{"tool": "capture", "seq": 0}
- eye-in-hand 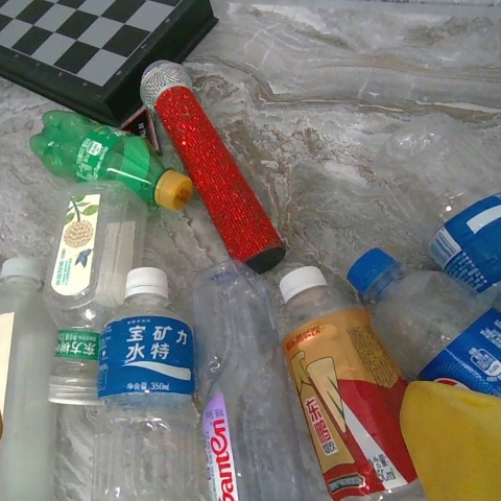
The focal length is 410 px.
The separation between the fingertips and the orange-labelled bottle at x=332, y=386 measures 5.8 inches.
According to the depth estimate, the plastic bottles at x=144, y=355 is 9.6 inches from the camera.
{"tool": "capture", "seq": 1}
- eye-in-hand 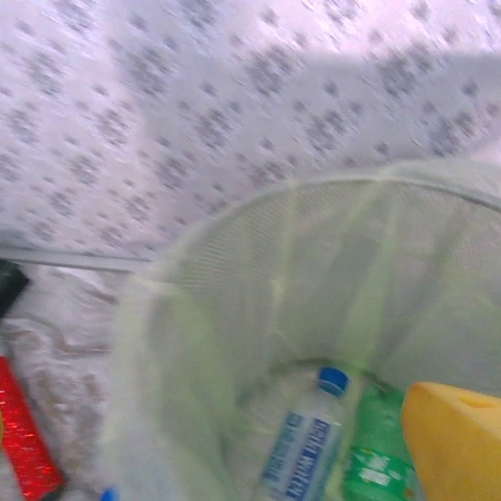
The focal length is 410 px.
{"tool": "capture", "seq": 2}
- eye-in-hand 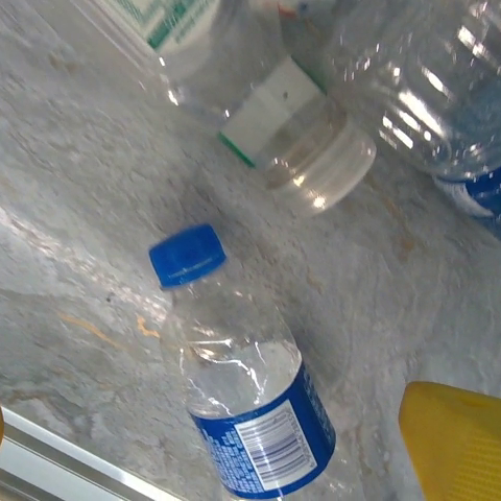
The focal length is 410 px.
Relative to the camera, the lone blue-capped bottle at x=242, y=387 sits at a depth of 6.3 inches.
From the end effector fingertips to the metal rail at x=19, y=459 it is 7.2 inches.
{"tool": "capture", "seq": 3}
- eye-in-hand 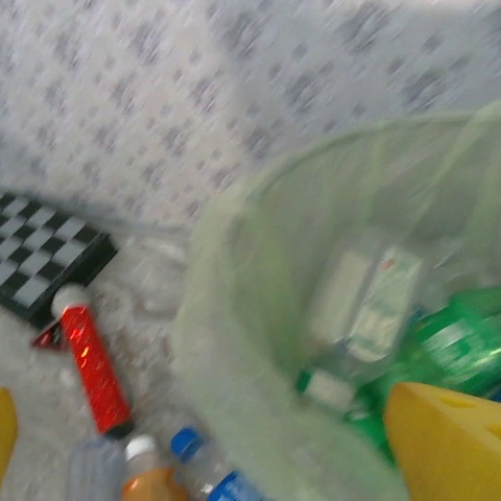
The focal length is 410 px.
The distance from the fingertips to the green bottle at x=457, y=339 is 9.5 inches.
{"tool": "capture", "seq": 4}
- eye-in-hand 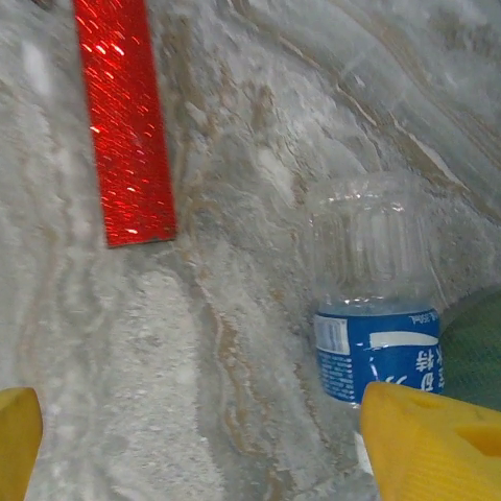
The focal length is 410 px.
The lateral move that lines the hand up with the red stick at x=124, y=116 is 1.5 inches to the left.
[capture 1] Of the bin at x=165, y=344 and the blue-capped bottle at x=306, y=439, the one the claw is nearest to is the bin.
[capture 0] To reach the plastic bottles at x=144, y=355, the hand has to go left.
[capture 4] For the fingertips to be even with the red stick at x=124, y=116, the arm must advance 5.7 inches.
